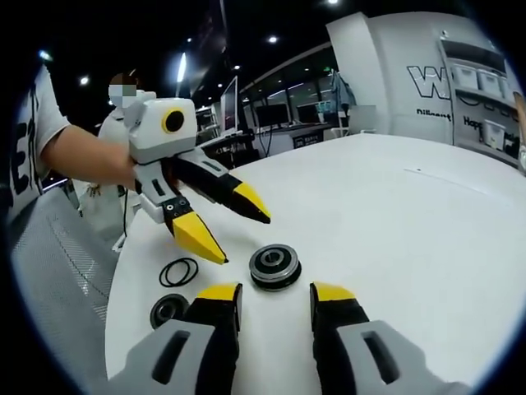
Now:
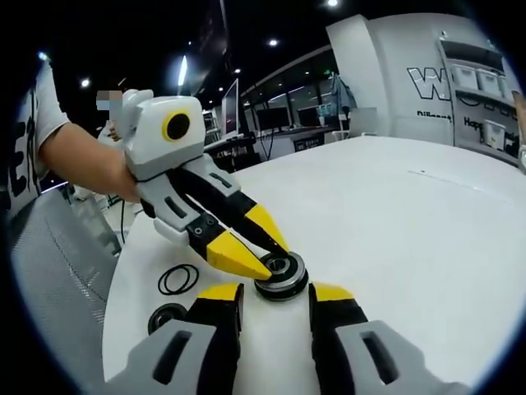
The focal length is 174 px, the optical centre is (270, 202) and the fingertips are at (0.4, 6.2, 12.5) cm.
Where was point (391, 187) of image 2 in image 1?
[386, 184]
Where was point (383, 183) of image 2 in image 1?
[378, 181]
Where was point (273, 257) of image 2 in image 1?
[268, 250]
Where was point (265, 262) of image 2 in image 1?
[261, 255]
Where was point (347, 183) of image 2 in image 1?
[343, 179]
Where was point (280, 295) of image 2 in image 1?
[274, 285]
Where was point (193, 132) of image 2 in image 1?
[187, 127]
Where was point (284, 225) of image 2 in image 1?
[280, 219]
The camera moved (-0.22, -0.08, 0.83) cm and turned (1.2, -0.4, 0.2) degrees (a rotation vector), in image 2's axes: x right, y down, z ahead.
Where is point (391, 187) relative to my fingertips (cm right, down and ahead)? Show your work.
In image 1: (386, 184)
Lens distortion: too large to triangulate
Depth by eye ~ 24.4 cm
Right of the camera ~ 20.6 cm
Down from the camera ~ -2.6 cm
Offset = (right, down, depth) - fingertips = (20.6, -2.6, 24.4) - (0.4, 6.2, 12.5) = (20.2, -8.8, 11.9) cm
Between the fingers? no
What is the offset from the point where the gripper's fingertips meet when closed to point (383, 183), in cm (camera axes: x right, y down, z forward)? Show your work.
In image 1: (378, 181)
Lens distortion: too large to triangulate
Depth by eye ~ 26.3 cm
Right of the camera ~ 20.2 cm
Down from the camera ~ -3.3 cm
Offset = (right, down, depth) - fingertips = (20.2, -3.3, 26.3) - (0.4, 6.2, 12.5) = (19.8, -9.5, 13.8) cm
Between the fingers? no
